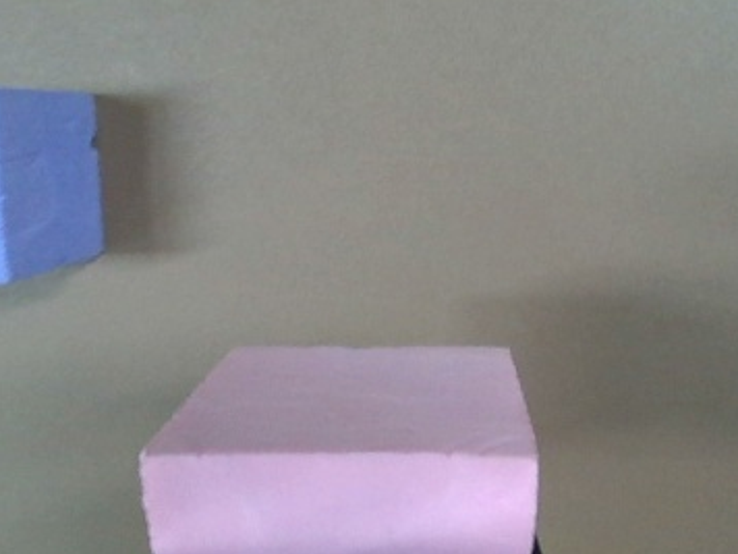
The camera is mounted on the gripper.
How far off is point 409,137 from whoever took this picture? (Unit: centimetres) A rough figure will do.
28 cm
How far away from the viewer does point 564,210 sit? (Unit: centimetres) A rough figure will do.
27 cm
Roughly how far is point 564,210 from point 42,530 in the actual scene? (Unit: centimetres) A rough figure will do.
24 cm
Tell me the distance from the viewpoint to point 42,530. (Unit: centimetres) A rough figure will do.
33 cm
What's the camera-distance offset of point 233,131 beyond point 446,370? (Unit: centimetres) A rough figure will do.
12 cm
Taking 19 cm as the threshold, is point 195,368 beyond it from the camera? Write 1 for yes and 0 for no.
1
